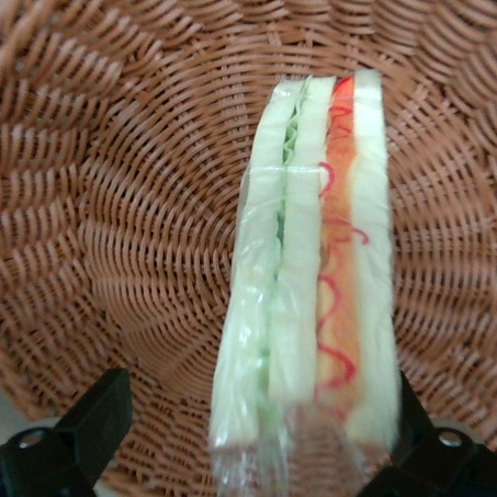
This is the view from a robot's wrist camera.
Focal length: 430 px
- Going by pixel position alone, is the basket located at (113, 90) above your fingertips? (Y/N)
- Y
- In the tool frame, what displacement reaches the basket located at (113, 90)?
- left 7.2 centimetres, up 11.5 centimetres, forward 5.9 centimetres
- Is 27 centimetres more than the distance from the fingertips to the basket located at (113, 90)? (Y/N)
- Y
